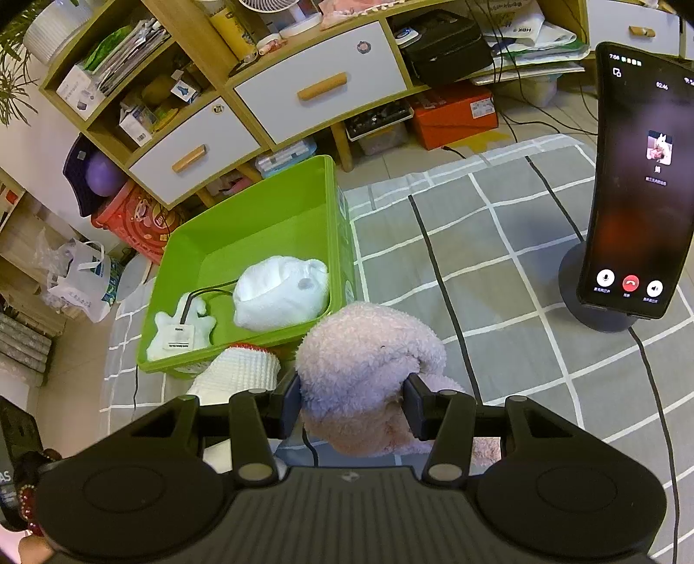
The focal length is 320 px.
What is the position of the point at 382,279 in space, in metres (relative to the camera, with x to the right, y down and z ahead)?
(0.031, -0.021, 0.302)

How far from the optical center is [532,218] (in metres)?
0.261

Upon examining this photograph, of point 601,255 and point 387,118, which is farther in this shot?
point 387,118

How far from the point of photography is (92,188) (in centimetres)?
77.1

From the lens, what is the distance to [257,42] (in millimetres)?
661

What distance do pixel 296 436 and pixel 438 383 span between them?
0.177m

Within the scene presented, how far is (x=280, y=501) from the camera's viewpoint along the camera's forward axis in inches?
1.87

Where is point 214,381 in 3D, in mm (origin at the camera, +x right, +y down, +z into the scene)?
(-100, 59, 221)

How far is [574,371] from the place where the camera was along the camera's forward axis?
194 mm

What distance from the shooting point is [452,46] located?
51.6 centimetres

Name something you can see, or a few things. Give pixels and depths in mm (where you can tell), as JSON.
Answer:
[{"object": "bin", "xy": [338, 226], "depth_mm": 278}, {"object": "grey checked cloth", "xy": [477, 242], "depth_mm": 275}, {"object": "pink fluffy plush", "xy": [369, 360], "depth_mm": 119}, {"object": "round stand", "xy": [601, 316]}]

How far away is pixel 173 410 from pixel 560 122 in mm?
1033

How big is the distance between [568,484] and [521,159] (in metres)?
0.343

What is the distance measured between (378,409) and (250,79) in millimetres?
758

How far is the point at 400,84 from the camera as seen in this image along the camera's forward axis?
640 mm

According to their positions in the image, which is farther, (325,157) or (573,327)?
(325,157)

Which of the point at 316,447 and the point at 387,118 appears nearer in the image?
the point at 316,447

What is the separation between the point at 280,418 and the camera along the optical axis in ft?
0.313
